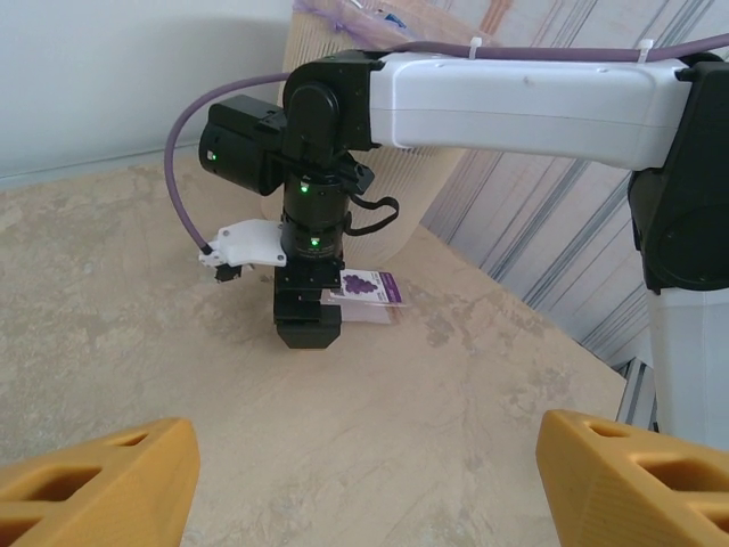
The side of the gripper that the beige bin near (408, 176) is on is the right.
The estimated depth of the beige bin near (408, 176) from the camera is 50.8 centimetres.
